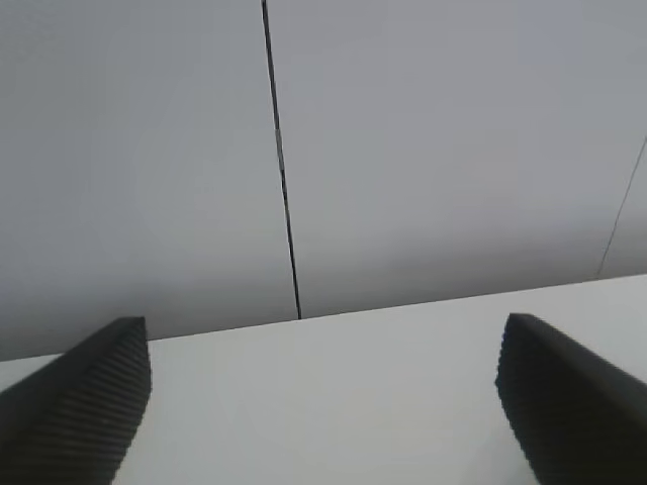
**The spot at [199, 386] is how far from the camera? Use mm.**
approximately 496 mm

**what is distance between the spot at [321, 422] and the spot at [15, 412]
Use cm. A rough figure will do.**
approximately 41 cm

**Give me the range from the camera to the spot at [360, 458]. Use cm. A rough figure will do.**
approximately 43 cm

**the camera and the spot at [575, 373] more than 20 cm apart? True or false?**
false

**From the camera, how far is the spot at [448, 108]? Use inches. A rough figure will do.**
approximately 21 in

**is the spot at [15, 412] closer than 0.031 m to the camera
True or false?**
false

